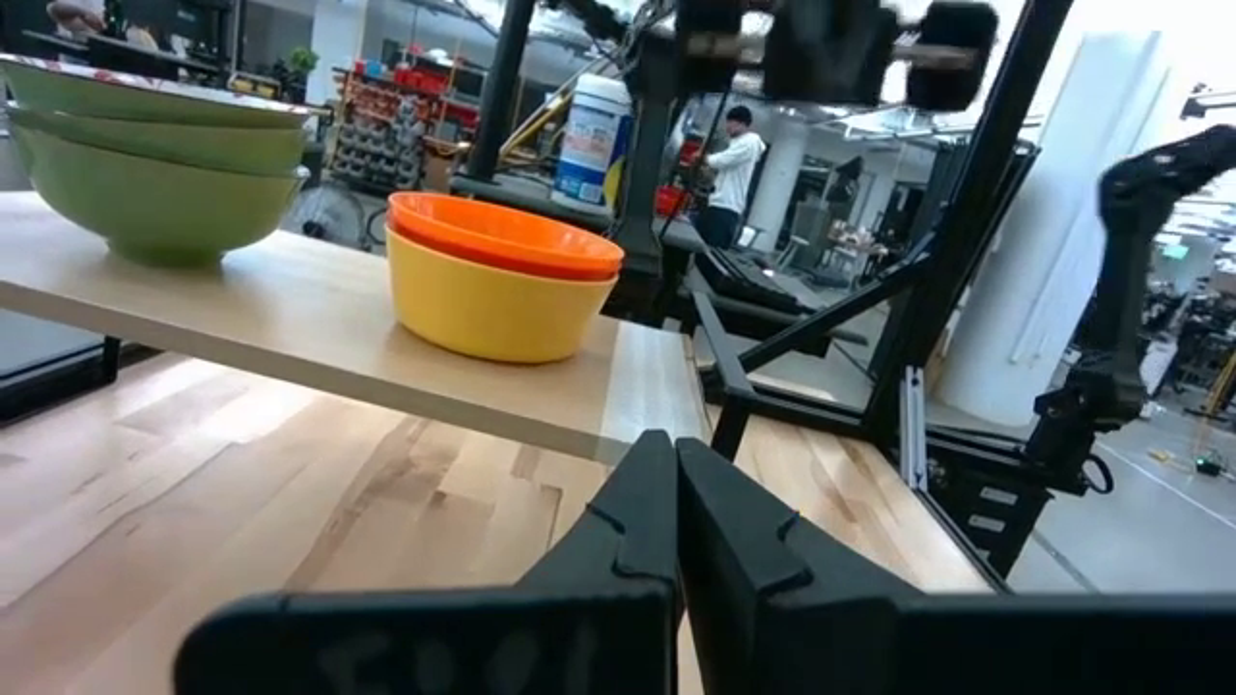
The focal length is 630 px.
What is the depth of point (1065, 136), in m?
3.043
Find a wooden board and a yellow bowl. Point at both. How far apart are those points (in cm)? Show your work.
Wooden board: at (284, 315), depth ~ 28.2 cm
Yellow bowl: at (499, 315), depth ~ 27.5 cm
Offset across the image ~ 9.9 cm
Depth offset = 28.2 - 27.5 = 0.7 cm
Distance = sqrt(offset across the image**2 + depth offset**2) = sqrt(9.9**2 + 0.7**2) = 9.9 cm
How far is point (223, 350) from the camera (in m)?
0.248
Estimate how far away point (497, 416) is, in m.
0.249
